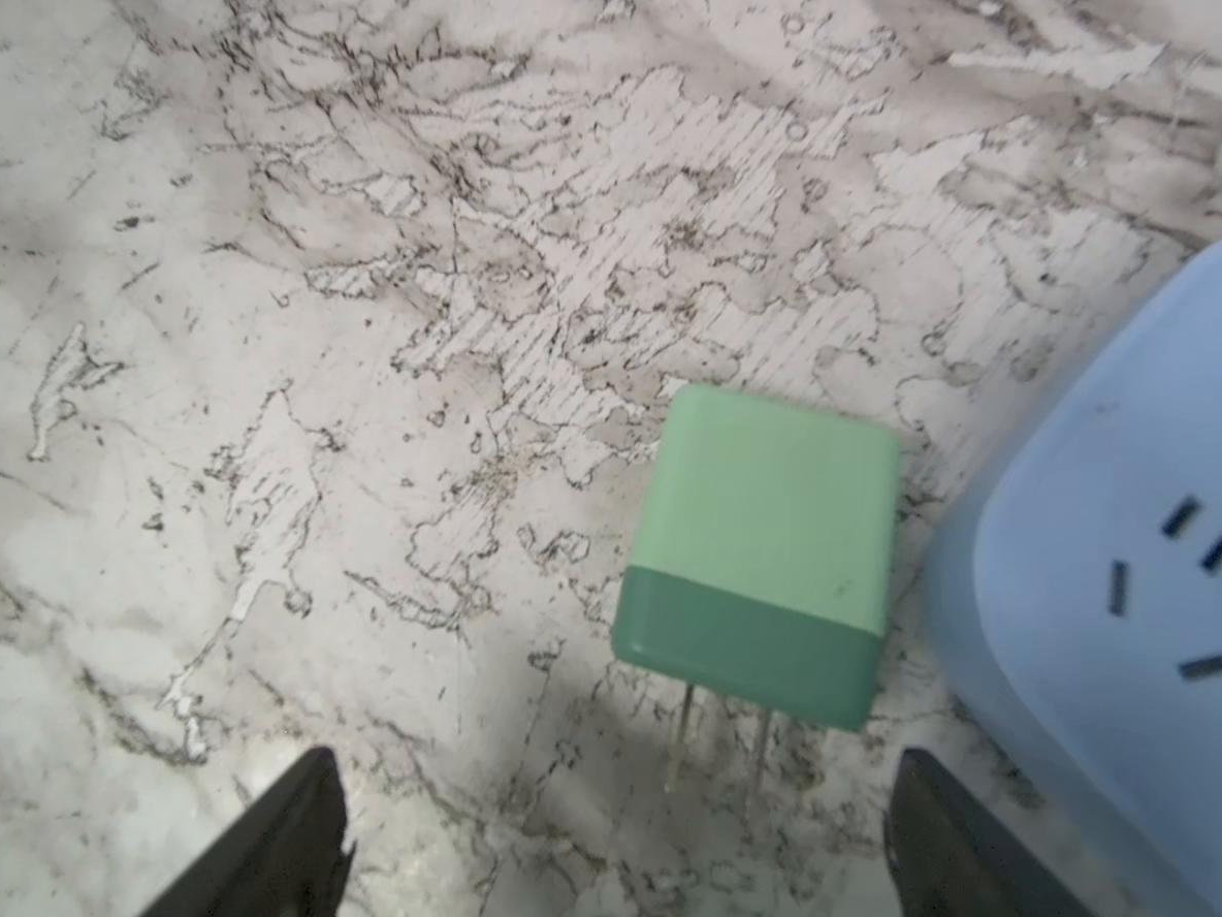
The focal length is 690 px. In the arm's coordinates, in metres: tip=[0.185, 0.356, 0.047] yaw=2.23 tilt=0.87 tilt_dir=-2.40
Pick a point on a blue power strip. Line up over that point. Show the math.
Blue power strip: at (1215, 500)
Where the gripper would land: (650, 778)
Error right in the picture ≈ 0.088 m
Error up in the picture ≈ 0.038 m
Picture right, in the arm's axes = (cos(yaw), sin(yaw)) = (cos(2.23), sin(2.23)) = (-0.612, 0.790)
Picture up, in the arm's axes = (-sin(yaw), cos(yaw)) = (-0.790, -0.612)
Move = error right * picture right + error up * picture up = 0.088 * (-0.612, 0.790) + 0.038 * (-0.790, -0.612) = (-0.084, 0.046) m
New position = tip + move = (0.185, 0.356) + (-0.084, 0.046) = (0.101, 0.402) m
Distance to move = sqrt((-0.084)^2 + 0.046^2) = 0.096 m
Lined up before moving (within 0.02 m)? 0.096 >= 0.02, so no
